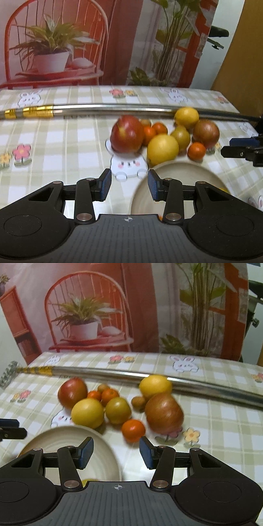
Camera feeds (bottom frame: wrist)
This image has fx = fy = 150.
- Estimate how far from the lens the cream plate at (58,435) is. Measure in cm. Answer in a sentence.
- Looking through the camera, the cream plate at (58,435) is about 24.1 centimeters away.
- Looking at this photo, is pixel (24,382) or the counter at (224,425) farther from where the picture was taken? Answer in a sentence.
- Between pixel (24,382) and the counter at (224,425), the object deeper in the scene is pixel (24,382).
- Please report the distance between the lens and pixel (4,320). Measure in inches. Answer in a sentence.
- Pixel (4,320) has a depth from the camera of 30.6 inches.
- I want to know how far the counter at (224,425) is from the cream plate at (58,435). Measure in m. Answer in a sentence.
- The distance from the counter at (224,425) to the cream plate at (58,435) is 0.304 meters.
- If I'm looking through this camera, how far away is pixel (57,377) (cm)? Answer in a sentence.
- From the viewpoint of this photo, pixel (57,377) is 41.2 centimeters away.
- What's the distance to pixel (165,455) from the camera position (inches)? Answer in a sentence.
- The depth of pixel (165,455) is 3.3 inches.
